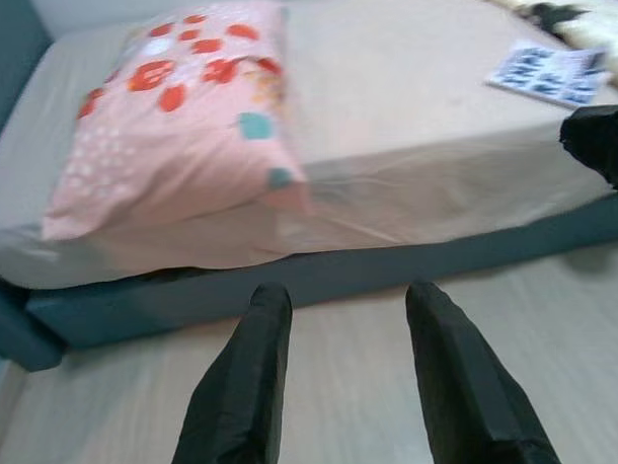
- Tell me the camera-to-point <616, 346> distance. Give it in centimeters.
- 82.8 cm
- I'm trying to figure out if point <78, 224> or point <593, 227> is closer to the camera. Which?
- point <78, 224>
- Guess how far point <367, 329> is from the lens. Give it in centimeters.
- 93.9 cm
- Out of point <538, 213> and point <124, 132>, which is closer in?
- point <124, 132>
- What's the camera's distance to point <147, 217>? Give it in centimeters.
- 67.8 cm
